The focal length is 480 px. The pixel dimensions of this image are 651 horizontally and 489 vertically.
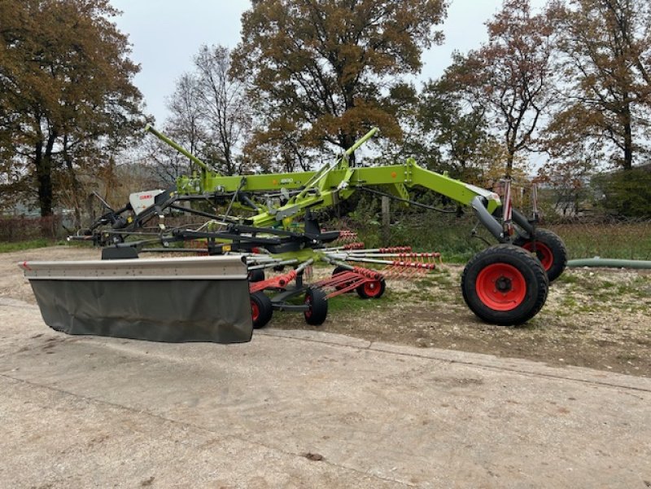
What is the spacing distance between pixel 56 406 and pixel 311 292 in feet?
8.58

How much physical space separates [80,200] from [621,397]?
25244mm

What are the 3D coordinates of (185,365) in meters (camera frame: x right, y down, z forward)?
(-1.14, 0.98, 3.92)

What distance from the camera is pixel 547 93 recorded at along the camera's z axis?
73.7 ft

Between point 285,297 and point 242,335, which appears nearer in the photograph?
point 242,335

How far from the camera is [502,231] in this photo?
4.95 m

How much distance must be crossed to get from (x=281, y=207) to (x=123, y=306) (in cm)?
279

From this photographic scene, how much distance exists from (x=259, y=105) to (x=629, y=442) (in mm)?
23497

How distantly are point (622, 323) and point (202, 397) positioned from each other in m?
3.99

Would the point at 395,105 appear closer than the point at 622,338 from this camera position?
No

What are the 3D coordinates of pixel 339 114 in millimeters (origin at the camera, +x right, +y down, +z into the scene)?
(678, -6181, 22953)

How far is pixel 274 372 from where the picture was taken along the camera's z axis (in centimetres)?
367

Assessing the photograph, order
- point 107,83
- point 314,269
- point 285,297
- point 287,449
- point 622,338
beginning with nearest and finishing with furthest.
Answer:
1. point 287,449
2. point 622,338
3. point 285,297
4. point 314,269
5. point 107,83

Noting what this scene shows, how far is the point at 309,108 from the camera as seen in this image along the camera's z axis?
23.4 meters

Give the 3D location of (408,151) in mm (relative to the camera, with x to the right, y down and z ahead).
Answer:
(3826, -4274, 22109)

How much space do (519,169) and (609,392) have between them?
2150 centimetres

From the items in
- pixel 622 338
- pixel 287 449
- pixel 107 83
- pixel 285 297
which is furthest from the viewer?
pixel 107 83

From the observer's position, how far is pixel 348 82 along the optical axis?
886 inches

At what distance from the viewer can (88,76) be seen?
2219cm

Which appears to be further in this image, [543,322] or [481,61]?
[481,61]

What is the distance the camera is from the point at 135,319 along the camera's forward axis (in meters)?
3.81

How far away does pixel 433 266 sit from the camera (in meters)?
5.46

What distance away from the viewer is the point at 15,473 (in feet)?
7.80
